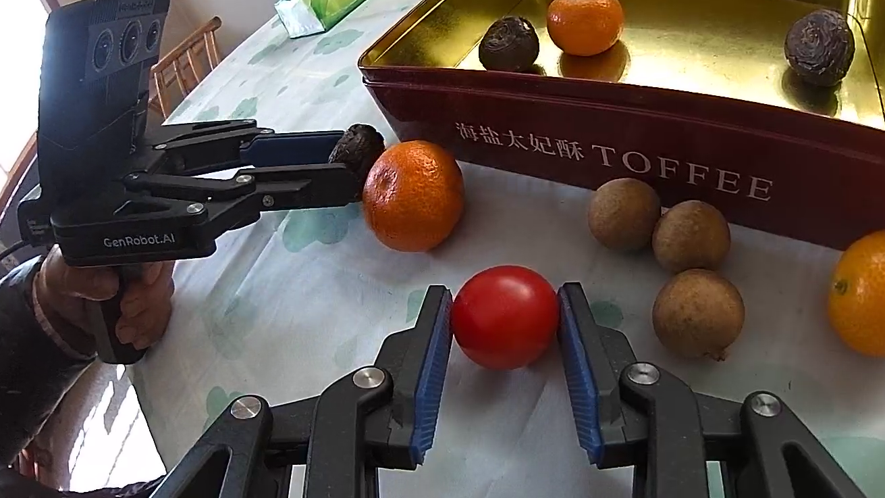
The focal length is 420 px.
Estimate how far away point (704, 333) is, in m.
0.092
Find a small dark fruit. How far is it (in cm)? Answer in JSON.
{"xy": [818, 48], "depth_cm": 13.5}
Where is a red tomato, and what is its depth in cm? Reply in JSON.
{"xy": [507, 307], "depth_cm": 10.6}
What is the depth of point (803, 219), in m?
0.106
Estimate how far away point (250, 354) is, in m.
0.155
